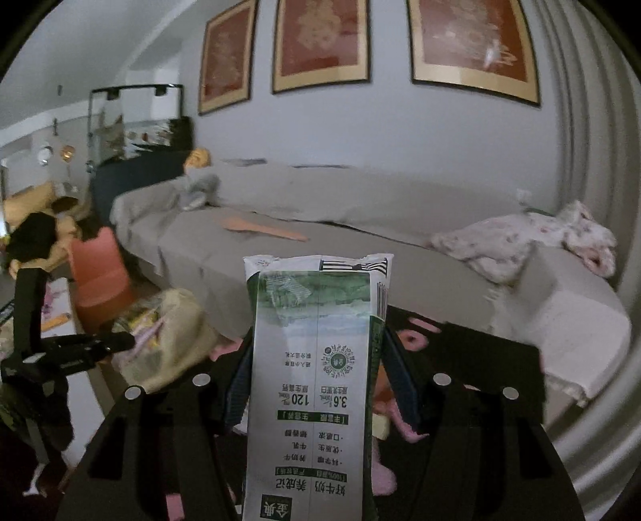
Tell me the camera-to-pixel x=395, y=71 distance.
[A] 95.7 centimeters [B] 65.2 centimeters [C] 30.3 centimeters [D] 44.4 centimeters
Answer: A
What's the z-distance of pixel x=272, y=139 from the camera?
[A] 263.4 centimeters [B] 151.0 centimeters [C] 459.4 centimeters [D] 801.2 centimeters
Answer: B
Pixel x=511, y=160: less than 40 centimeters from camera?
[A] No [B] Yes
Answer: A
